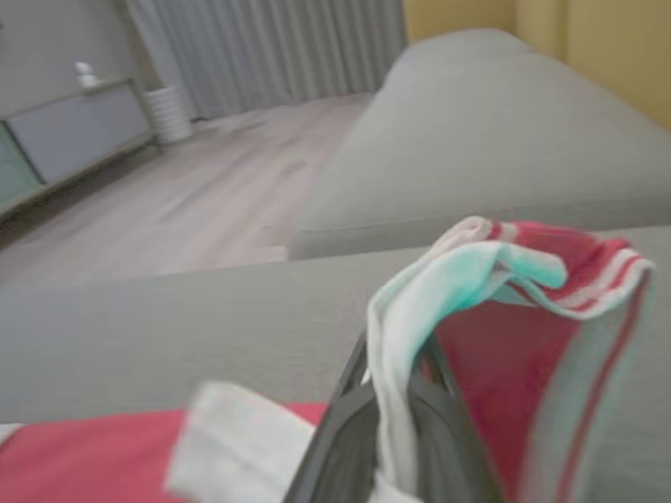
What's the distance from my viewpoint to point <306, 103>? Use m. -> about 3.599 m
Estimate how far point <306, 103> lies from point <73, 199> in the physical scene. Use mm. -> about 1905 mm
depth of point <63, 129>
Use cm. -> about 231.2 cm
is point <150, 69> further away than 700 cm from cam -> no
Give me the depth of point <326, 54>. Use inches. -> about 135.4 in
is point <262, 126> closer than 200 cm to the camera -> no
